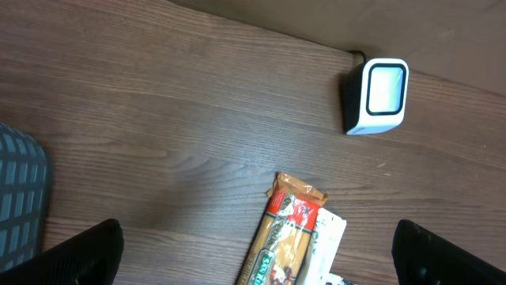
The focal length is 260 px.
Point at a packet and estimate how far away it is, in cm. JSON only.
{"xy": [271, 267], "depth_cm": 39.7}
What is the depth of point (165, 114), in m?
0.424
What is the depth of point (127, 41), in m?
0.426
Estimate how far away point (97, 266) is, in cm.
8.3
